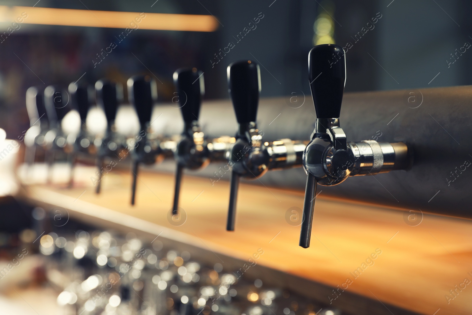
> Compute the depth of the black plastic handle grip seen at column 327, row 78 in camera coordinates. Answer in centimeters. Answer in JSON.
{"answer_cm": 76.0}
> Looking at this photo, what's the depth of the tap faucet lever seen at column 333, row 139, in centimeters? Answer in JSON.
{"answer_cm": 75.6}
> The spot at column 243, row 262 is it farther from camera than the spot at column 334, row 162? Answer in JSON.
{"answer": true}
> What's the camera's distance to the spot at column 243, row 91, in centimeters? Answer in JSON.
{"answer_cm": 90.3}
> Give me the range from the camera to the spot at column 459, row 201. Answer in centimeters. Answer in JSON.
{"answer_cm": 81.2}
